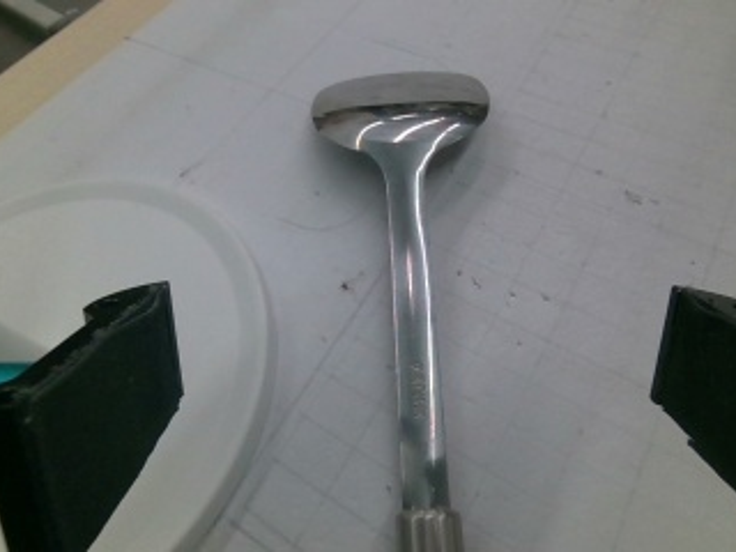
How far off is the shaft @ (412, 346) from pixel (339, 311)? The 3D distance between pixel (339, 311) and the shaft @ (412, 346) comes to 1.5 inches.
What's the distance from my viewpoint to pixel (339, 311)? The estimated depth of pixel (339, 311) from the camera is 8.7 inches.
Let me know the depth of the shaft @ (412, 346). The distance from the camera to the shaft @ (412, 346) comes out to 8.1 inches.
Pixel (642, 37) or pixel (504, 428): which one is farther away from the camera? Of pixel (642, 37) and pixel (504, 428), the one farther from the camera is pixel (642, 37).
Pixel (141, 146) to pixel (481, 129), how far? distance from pixel (141, 146) to pixel (481, 129) is roughly 7.6 inches
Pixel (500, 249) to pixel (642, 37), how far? Measured in 3D, the distance from pixel (500, 249) to pixel (642, 37) is 7.2 inches.
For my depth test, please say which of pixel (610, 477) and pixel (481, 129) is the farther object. Between pixel (610, 477) and pixel (481, 129), the greater distance from the camera belongs to pixel (481, 129).
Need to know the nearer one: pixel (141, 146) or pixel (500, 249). The nearer to the camera, of pixel (141, 146) and pixel (500, 249), is pixel (500, 249).
